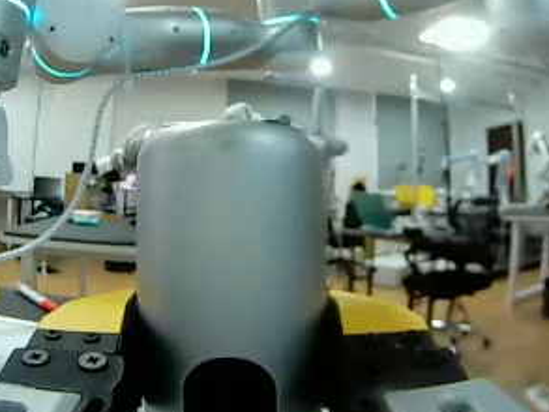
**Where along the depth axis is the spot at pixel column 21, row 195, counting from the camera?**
Maybe 395.5 cm.

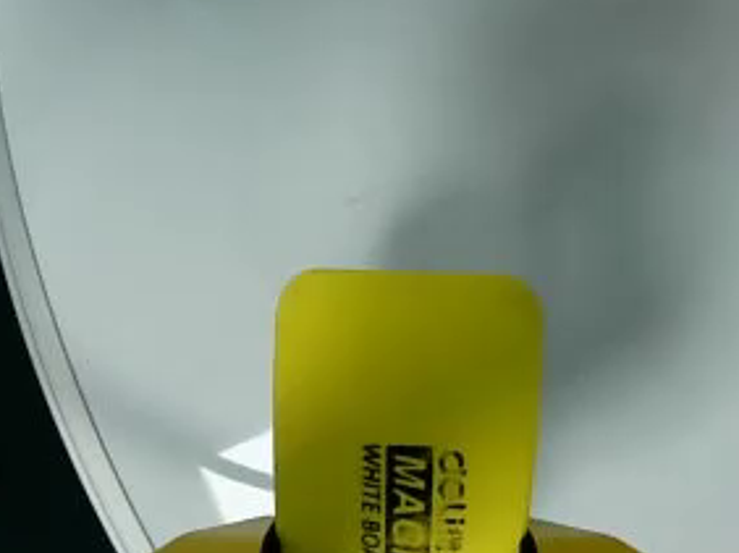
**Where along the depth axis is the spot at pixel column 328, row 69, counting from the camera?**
Maybe 17.9 cm.

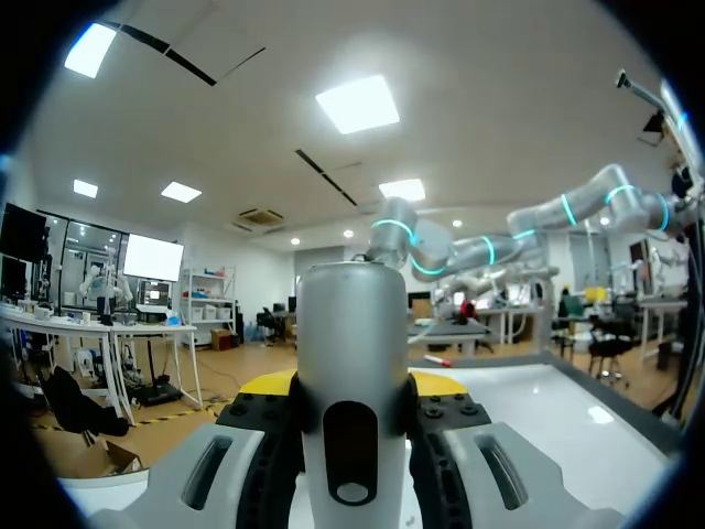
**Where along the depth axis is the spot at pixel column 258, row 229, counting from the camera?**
Maybe 480.5 cm.

